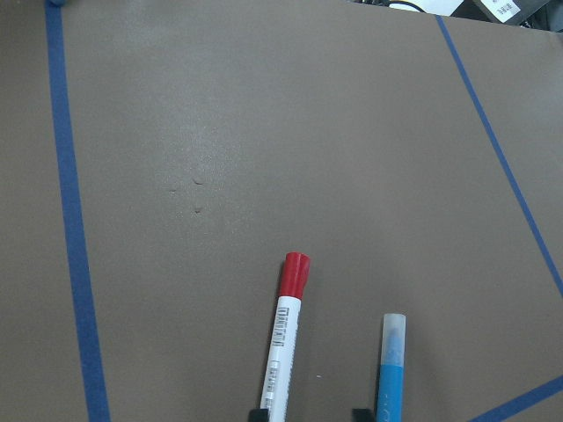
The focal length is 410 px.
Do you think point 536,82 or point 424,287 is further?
point 536,82

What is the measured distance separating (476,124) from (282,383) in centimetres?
33.7

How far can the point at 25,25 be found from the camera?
0.277m

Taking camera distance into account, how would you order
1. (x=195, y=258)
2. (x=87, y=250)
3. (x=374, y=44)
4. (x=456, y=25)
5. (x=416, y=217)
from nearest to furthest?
(x=87, y=250), (x=195, y=258), (x=416, y=217), (x=374, y=44), (x=456, y=25)

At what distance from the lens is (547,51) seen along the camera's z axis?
21.58 inches

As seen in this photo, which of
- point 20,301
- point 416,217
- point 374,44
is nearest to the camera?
point 20,301

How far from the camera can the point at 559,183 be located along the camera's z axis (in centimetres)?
44.4

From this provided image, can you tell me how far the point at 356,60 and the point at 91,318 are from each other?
32.0 cm

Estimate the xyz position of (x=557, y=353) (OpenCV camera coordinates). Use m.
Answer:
(0.236, 0.121, 0.347)

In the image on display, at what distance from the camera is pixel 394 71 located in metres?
0.409

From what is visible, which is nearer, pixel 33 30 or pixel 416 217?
pixel 33 30

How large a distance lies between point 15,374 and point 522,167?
1.525 feet

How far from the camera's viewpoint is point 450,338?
1.024ft

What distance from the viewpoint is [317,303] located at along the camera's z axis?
280mm

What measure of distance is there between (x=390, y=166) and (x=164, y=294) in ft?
0.715

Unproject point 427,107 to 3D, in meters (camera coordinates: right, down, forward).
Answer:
(0.146, -0.105, 0.407)

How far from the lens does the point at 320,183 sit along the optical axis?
0.321 meters

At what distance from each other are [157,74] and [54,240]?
0.467ft

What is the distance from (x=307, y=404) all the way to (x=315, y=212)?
0.434 feet

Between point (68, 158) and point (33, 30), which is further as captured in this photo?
point (33, 30)

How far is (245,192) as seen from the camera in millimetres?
293

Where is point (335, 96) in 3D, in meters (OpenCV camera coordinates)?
(0.048, -0.104, 0.364)

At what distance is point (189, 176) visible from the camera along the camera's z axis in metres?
0.281
